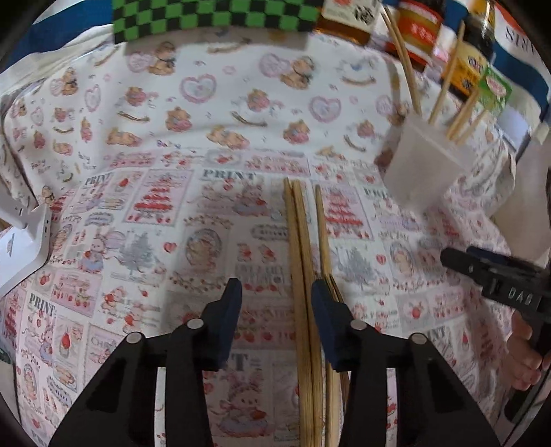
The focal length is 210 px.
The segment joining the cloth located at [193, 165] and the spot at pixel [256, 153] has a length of 2.9 inches.
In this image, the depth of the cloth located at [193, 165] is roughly 8.2 inches.
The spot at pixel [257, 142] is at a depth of 9.1 inches.
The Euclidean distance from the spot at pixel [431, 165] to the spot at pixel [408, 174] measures 1.3 inches.
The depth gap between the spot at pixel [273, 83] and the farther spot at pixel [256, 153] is 2.4 inches.
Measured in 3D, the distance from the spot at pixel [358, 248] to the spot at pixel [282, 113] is 6.2 inches.
